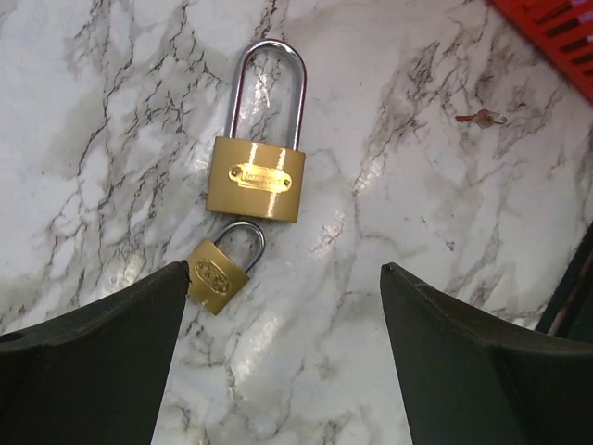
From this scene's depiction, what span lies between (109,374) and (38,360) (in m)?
0.03

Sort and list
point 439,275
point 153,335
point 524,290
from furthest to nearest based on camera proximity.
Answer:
1. point 524,290
2. point 439,275
3. point 153,335

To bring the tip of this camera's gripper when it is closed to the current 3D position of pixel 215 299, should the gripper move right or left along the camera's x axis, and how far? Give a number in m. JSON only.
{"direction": "left", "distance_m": 0.043}

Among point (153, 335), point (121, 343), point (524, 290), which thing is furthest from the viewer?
point (524, 290)

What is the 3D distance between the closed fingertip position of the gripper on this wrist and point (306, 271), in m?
0.10

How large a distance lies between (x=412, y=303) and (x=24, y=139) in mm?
219

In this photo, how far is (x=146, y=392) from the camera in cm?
11.0

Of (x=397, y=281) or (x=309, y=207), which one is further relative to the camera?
(x=309, y=207)

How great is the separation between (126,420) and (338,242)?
17.4cm

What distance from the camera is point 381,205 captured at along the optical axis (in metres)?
0.26

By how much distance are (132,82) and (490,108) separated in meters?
0.26

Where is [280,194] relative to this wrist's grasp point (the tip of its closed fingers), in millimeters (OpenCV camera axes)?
(-5, -39, 72)

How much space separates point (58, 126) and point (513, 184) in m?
0.32

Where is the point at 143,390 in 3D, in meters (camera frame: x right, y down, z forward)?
(-0.047, 0.049, 0.108)

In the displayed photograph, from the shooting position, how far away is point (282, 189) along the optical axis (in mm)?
222

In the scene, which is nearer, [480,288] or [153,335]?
[153,335]

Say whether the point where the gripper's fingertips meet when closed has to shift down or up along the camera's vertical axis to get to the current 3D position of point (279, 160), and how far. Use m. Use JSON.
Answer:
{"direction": "up", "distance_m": 0.059}

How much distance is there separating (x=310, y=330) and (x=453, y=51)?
0.23m

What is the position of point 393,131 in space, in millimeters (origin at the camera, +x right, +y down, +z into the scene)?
(68, -69, 261)

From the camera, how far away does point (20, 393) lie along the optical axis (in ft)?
0.20

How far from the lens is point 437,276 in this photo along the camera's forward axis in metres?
0.27

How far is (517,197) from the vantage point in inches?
11.50

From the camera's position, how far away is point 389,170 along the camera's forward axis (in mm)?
260

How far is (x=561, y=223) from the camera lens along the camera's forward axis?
30.5 centimetres

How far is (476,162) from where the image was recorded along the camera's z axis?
0.28m

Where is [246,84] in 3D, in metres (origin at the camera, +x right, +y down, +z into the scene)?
(-0.033, -0.091, 0.233)

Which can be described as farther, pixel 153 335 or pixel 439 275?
pixel 439 275
